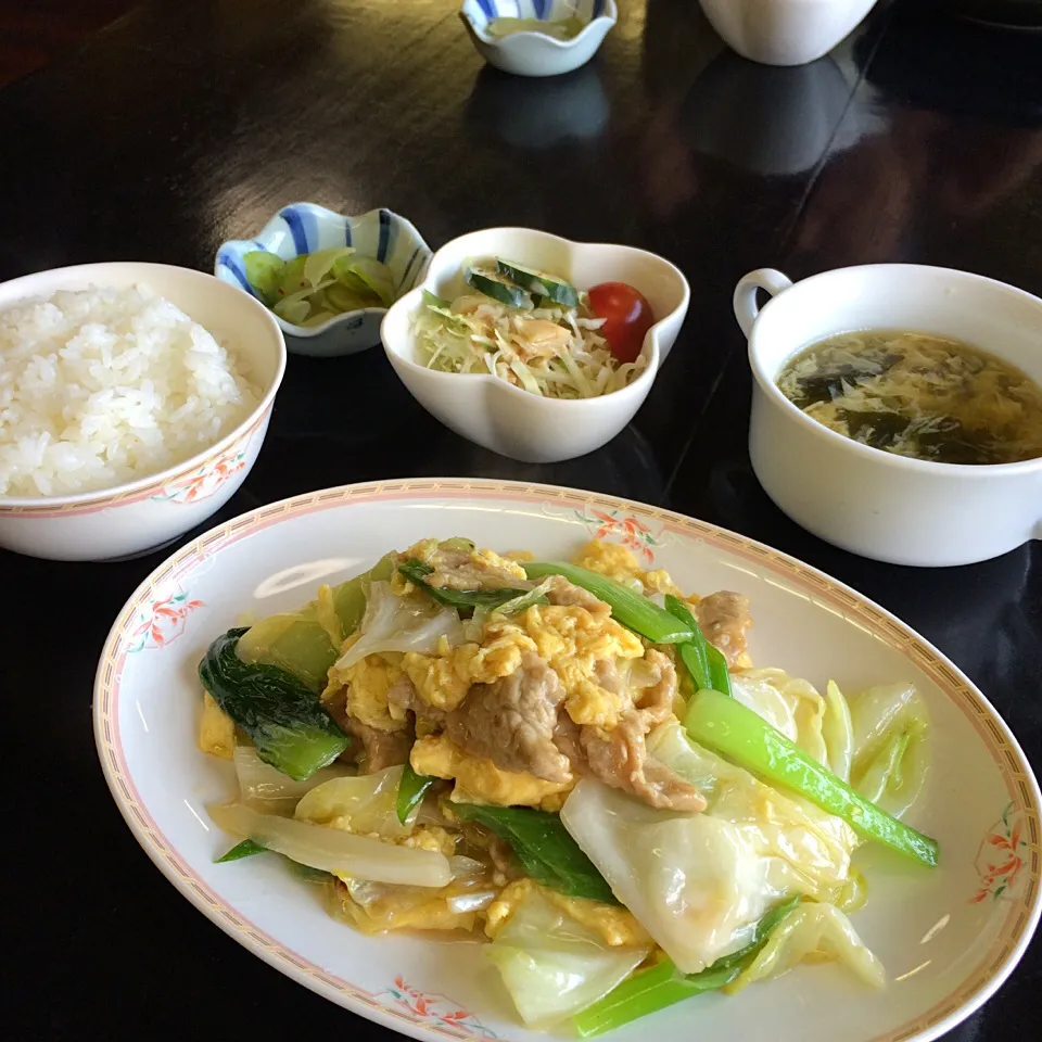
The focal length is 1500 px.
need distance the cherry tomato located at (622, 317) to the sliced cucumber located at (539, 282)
Roughly 32 millimetres
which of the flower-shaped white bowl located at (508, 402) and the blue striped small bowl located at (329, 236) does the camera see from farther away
The blue striped small bowl
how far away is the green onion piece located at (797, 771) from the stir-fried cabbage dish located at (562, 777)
Roughly 64 millimetres
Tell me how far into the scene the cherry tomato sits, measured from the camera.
Roughly 527 millimetres
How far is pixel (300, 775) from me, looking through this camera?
Roughly 412 millimetres
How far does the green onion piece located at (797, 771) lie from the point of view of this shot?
Roughly 401 millimetres
